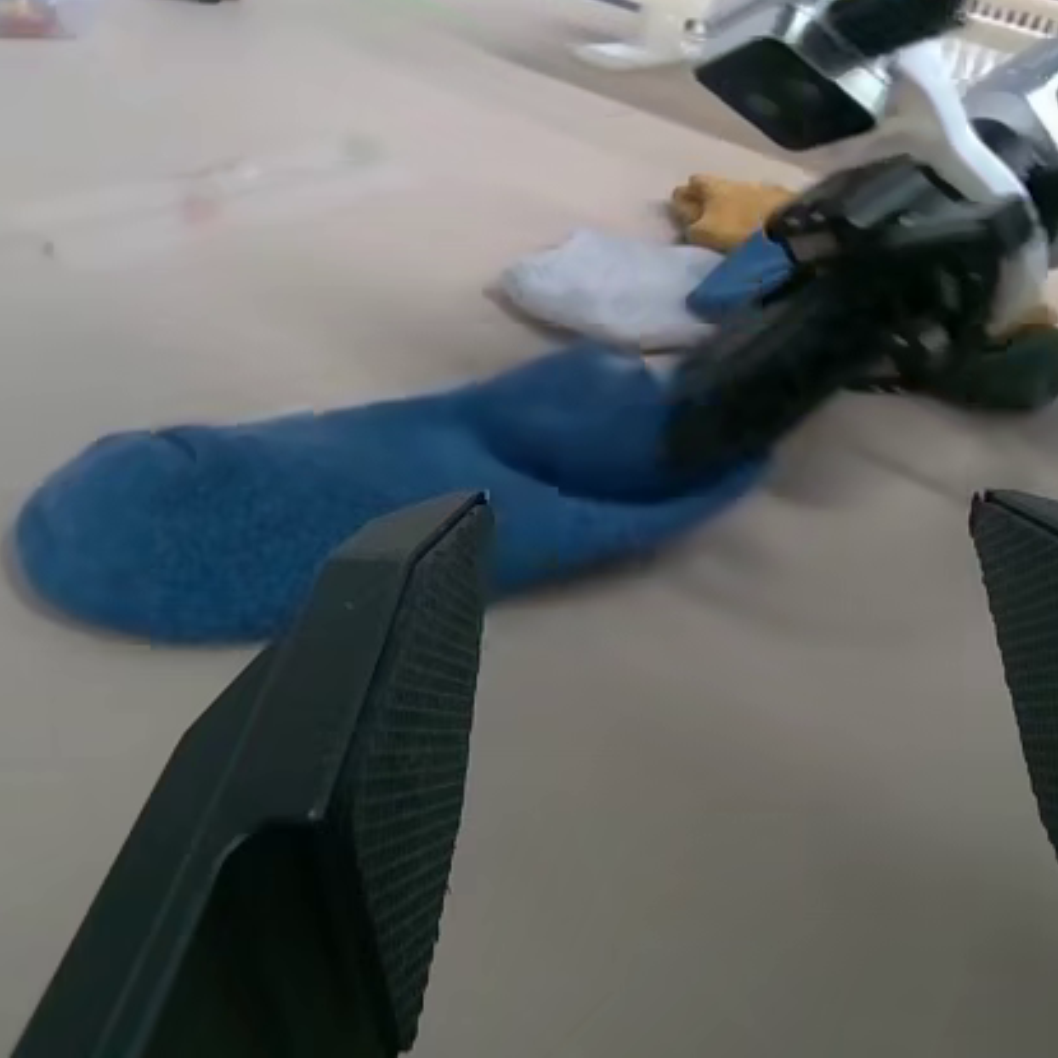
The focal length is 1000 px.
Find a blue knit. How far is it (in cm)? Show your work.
Pixel: (195, 534)
Endpoints: (23, 568), (657, 449)
Apparent size = √((657 − 23)² + (568 − 449)²) = 645 px
Actual size ≈ 14.3 cm
Distance from the camera = focal length × actual size ÷ apparent size = 1000 × 14.3 ÷ 645 = 22.2 cm
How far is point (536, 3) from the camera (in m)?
0.83
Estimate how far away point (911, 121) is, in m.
0.25
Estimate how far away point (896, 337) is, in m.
0.27
